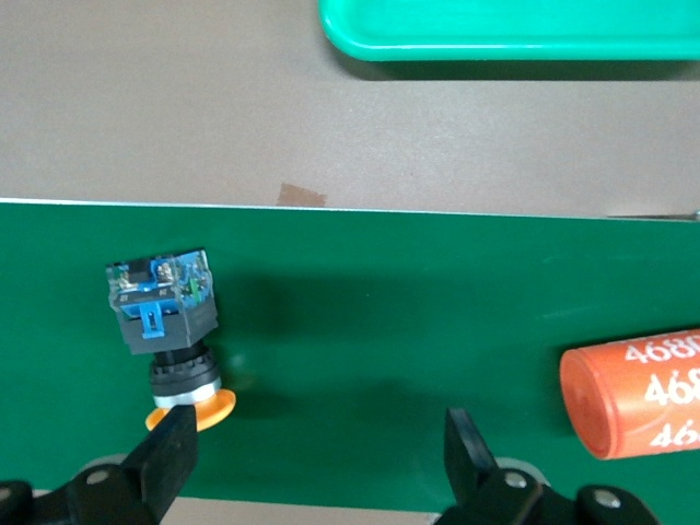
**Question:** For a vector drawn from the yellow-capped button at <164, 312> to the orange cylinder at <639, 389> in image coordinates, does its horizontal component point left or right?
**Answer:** right

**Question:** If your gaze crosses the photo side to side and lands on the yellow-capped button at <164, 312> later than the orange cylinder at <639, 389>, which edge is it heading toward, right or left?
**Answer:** left

